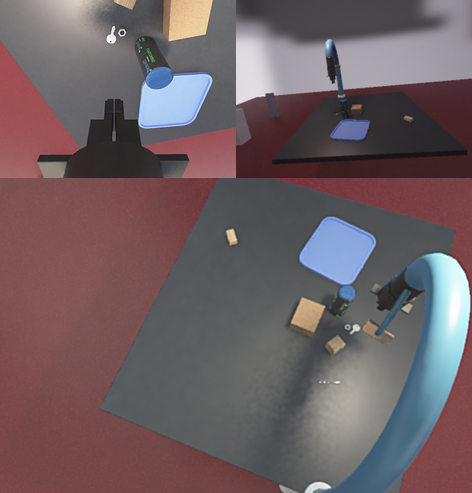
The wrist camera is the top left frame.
**Camera distance of point (163,150)?**
about 247 centimeters

**Tell which is farther away: point (27,87) or the key located at (111,36).**
point (27,87)

**Need depth of the box located at (185,18) from the camera.**
about 33 centimeters

**Give me the range from the camera to the can located at (153,64).**
about 31 centimeters

**Can you tell me whether point (12,9) or the tray located at (173,101) is closer to the camera?**
point (12,9)

**depth of the nut located at (122,34)**
about 38 centimeters

**More than 400 centimeters between the camera and point (28,140)?**
no

**Report the point-to-point distance between the box located at (185,18) and the can located at (153,64).**
about 12 centimeters

